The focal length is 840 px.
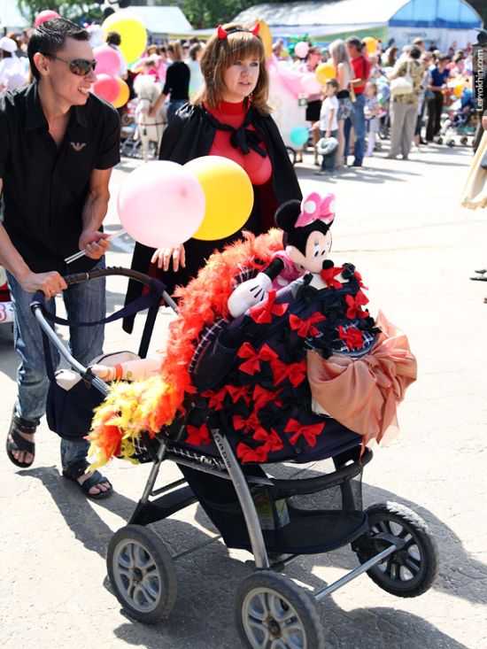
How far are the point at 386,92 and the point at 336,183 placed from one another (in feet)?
21.0

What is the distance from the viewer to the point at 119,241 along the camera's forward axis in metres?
8.86

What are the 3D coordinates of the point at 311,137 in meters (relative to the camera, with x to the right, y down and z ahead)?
(1.30, -3.59, 16.08)

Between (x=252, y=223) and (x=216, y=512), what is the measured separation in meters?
1.50

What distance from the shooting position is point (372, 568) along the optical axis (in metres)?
2.95

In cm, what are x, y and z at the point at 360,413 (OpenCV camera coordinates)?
(34, 26, 246)

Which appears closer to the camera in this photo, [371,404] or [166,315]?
[371,404]

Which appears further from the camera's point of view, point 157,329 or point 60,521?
point 157,329

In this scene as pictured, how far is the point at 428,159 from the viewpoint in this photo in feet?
51.4

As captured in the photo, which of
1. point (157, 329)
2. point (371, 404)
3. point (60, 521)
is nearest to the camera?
point (371, 404)

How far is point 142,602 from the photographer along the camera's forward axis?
2.87 metres

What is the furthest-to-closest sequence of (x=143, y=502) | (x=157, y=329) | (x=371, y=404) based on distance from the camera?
1. (x=157, y=329)
2. (x=143, y=502)
3. (x=371, y=404)

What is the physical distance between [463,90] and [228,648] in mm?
17923

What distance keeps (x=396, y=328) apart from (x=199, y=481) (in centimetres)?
84

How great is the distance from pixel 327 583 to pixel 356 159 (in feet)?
38.9

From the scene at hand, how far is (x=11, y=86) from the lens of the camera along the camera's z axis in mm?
7531

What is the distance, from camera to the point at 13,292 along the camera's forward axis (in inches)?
139

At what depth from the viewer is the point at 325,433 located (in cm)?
255

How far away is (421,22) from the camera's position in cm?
3156

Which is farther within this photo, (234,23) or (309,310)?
(234,23)

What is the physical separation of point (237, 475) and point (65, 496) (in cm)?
147

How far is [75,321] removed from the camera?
11.9 ft

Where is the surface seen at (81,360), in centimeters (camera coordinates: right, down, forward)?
(-72, 16, 372)
